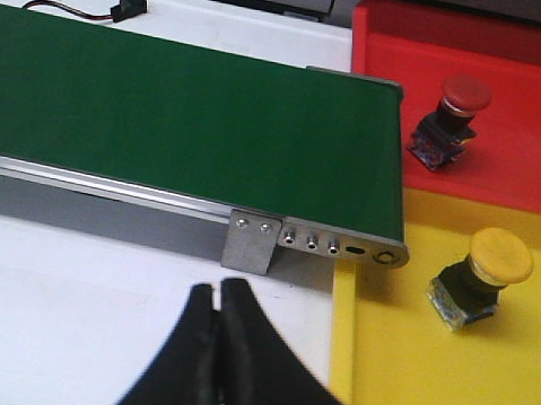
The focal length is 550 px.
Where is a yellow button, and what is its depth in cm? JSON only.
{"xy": [503, 262], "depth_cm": 33.7}
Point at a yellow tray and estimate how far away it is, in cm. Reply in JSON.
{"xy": [490, 388], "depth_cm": 35.8}
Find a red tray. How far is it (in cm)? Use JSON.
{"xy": [520, 164], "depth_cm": 48.7}
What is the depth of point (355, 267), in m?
0.37
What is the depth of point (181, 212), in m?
0.36
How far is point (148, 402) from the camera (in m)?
0.07
